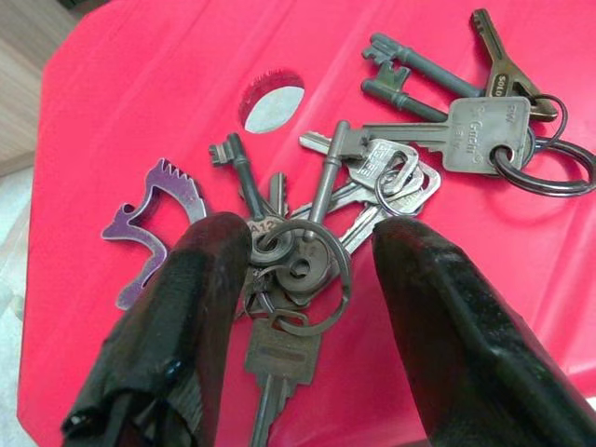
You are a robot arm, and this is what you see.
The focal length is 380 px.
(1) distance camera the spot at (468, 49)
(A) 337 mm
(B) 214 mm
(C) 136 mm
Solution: C
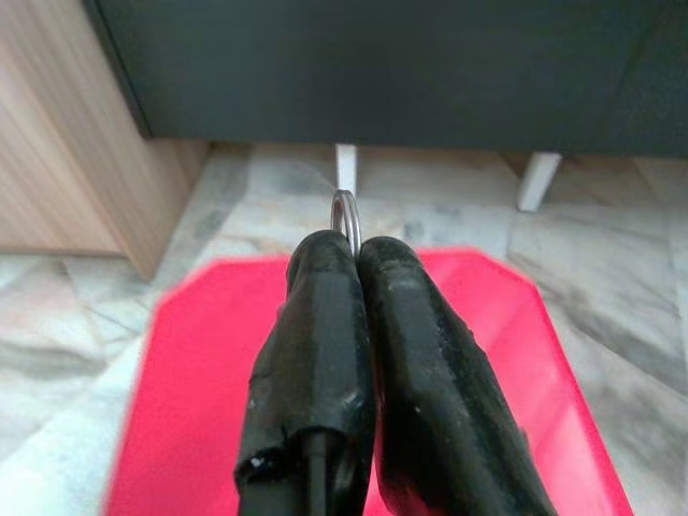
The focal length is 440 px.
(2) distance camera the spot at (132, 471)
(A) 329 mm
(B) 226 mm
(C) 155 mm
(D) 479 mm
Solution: B
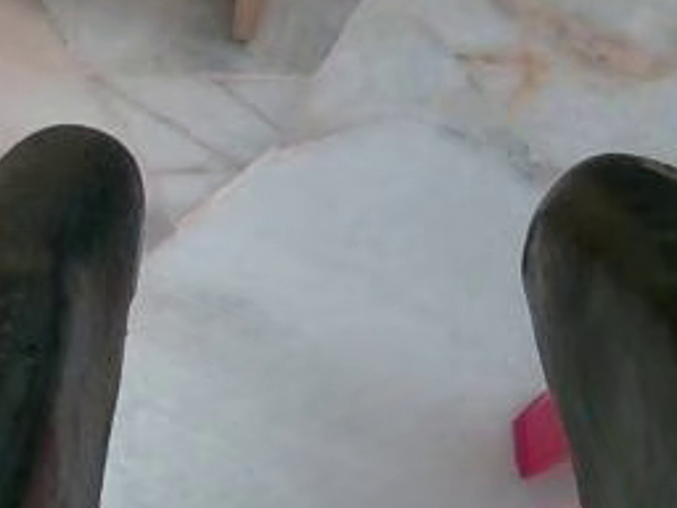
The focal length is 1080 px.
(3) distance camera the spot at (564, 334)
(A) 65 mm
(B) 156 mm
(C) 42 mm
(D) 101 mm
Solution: D
